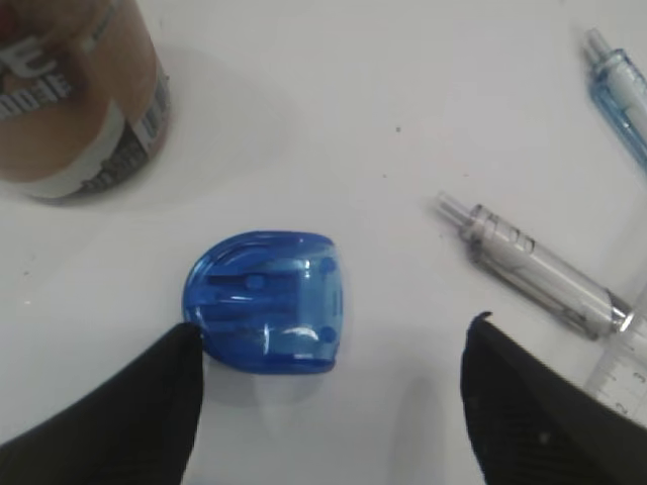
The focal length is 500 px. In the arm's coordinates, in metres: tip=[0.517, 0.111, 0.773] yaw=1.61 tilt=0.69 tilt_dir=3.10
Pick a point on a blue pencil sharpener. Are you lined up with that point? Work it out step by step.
Blue pencil sharpener: at (268, 304)
Spot straight below the gripper: (332, 357)
Gap right in the image ≈ -0.017 m
Gap up in the image ≈ 0.013 m
Image right, in the arm's axes = (cos(yaw), sin(yaw)) = (cos(1.61), sin(1.61)) = (-0.039, 0.999)
Image up, in the arm's axes = (-sin(yaw), cos(yaw)) = (-0.999, -0.039)
Move = gap right × image right + gap up × image up = -0.017 × (-0.039, 0.999) + 0.013 × (-0.999, -0.039) = (-0.012, -0.017) m
Goal = tip + move = (0.517, 0.111) + (-0.012, -0.017) = (0.505, 0.094) m
Distance to move = √((-0.012)² + (-0.017)²) = 0.021 m
Lined up (within 0.02 m)? 0.021 ≥ 0.02, so no
